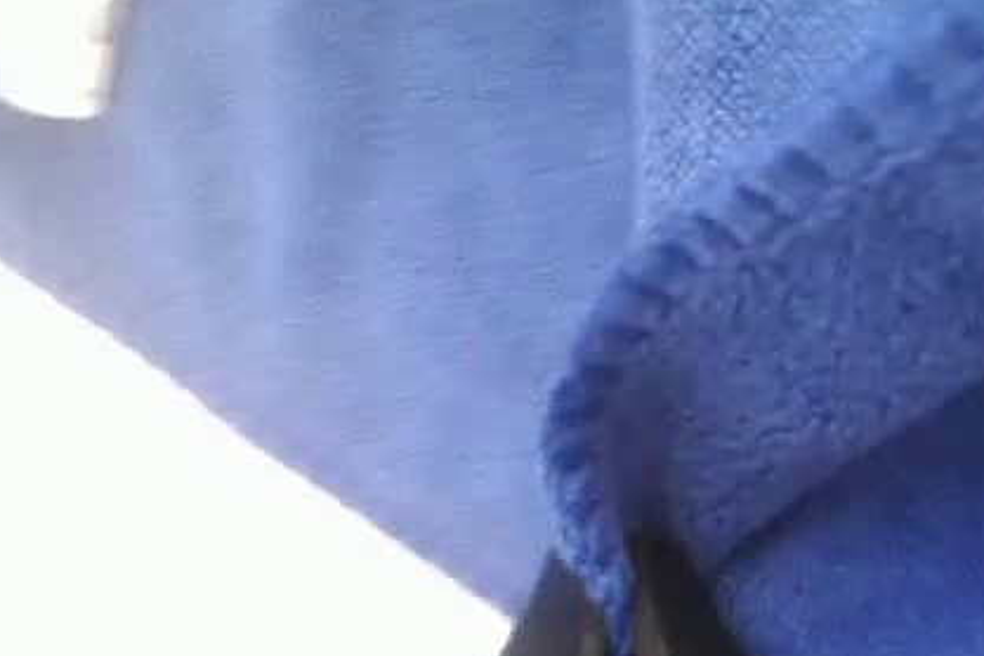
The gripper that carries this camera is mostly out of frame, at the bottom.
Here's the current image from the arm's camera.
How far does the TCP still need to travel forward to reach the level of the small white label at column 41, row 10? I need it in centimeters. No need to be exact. 6 centimeters
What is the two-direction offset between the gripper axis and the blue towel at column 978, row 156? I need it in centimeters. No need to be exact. 3 centimeters right; 5 centimeters up
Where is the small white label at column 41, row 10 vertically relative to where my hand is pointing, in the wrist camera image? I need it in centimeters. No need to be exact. 6 centimeters up
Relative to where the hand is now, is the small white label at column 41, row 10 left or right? left
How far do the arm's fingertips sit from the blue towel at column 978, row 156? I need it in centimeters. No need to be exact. 6 centimeters
